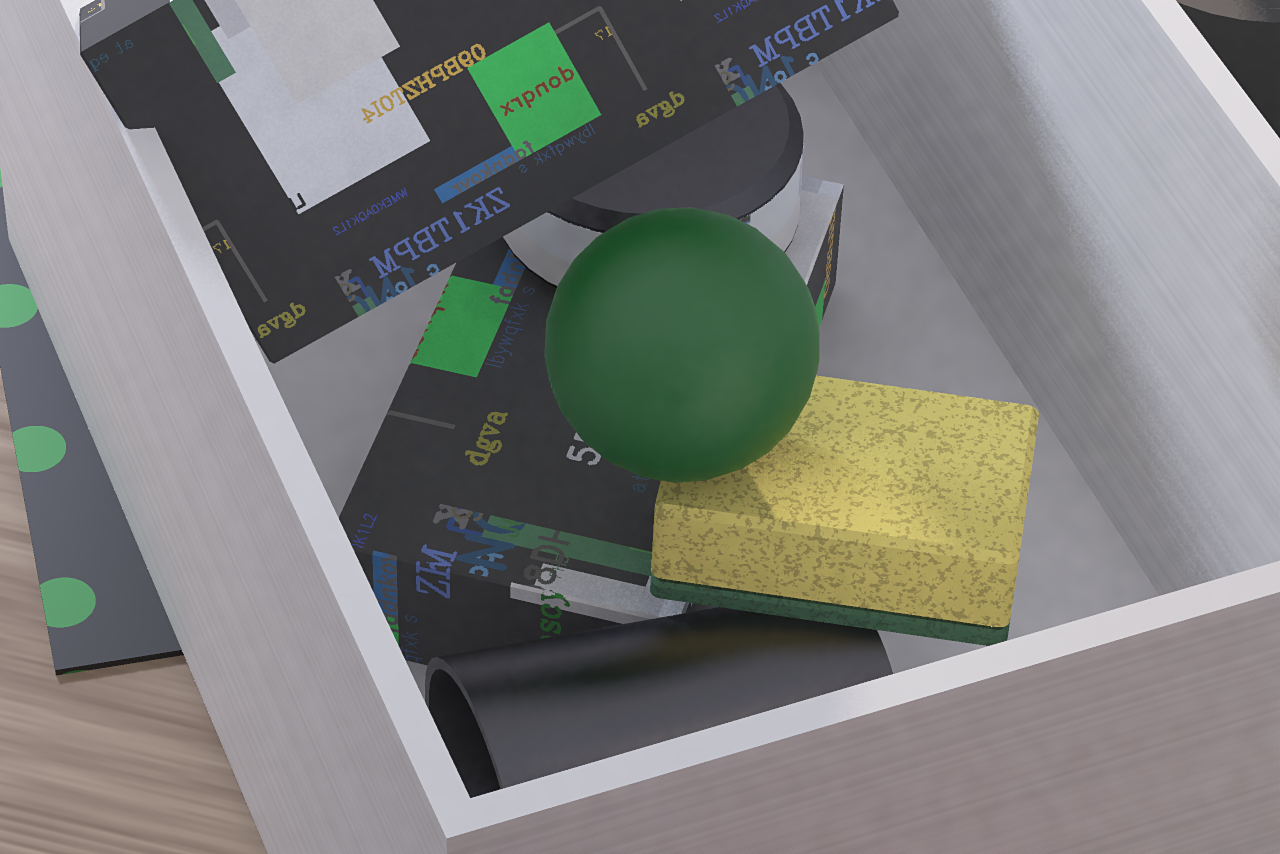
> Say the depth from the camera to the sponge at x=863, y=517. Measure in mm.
Roughly 987 mm.
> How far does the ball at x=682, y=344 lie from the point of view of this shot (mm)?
It's roughly 948 mm from the lens.
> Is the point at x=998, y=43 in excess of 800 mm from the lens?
yes
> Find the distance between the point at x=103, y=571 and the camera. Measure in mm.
Looks like 1094 mm.
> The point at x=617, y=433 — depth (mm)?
It's roughly 961 mm from the lens.
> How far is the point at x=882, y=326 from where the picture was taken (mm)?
1163 mm or so.
